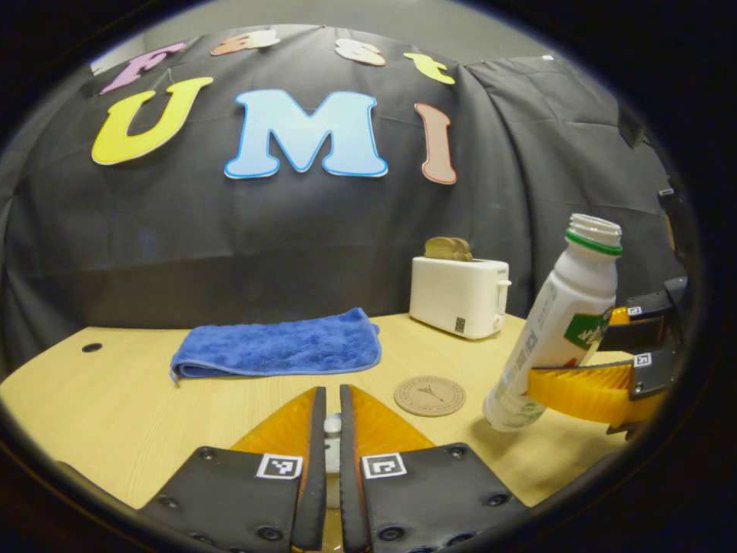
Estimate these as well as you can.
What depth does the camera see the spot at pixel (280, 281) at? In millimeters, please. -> Roughly 534 millimeters.
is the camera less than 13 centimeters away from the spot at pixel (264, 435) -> Yes.
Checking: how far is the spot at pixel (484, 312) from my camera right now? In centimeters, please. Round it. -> Roughly 46 centimeters.
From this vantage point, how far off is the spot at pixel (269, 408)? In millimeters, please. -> Roughly 244 millimeters.
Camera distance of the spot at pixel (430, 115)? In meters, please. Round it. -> Roughly 0.68 meters.
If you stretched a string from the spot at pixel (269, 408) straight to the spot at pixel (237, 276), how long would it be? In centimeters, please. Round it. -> Roughly 36 centimeters.
